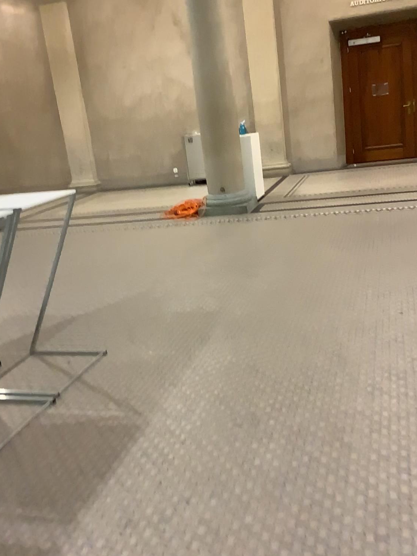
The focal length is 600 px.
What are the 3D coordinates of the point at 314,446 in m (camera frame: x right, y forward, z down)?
(0.46, 2.61, 0.73)

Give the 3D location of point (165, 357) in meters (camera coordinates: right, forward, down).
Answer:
(-0.27, 3.73, 0.49)

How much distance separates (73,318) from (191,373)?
60.9 inches

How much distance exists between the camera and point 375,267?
4882 mm

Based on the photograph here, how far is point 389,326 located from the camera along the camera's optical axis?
376cm

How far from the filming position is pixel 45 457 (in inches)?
109

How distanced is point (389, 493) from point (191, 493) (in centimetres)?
76

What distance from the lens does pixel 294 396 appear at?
10.0 feet

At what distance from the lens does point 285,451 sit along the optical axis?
2593mm

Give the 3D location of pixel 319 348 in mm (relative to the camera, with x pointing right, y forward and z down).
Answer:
(662, 3574, 422)

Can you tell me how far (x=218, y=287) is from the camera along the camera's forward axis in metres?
4.90

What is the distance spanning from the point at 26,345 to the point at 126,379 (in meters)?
1.10

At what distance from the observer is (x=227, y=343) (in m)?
3.83

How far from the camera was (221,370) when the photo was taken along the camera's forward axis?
135 inches

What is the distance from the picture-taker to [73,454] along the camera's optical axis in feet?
9.10
